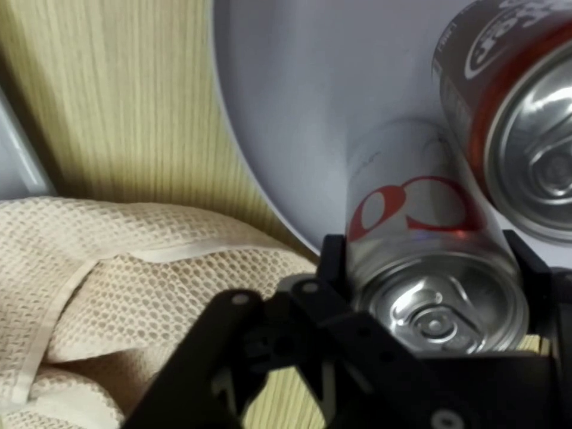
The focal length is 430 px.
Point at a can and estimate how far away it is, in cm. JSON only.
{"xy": [434, 273], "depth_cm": 12.8}
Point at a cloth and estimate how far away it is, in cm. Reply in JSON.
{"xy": [89, 277], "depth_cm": 25.7}
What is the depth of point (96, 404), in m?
0.26
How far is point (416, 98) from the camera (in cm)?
20.1
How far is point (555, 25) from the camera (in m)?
0.10
